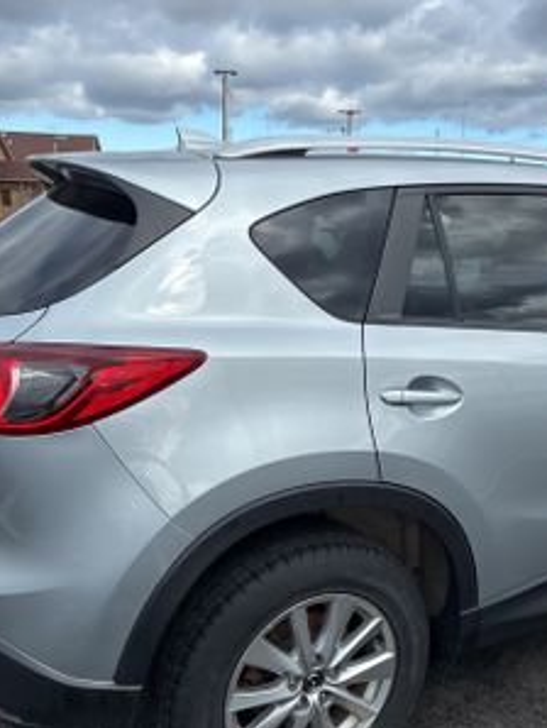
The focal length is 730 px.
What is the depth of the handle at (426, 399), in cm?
179.0
